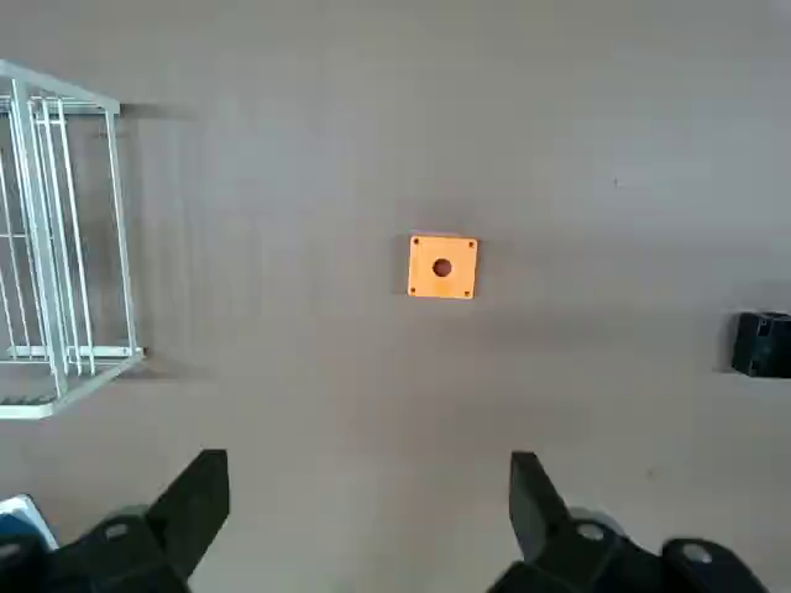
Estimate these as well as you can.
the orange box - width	0.078 meters
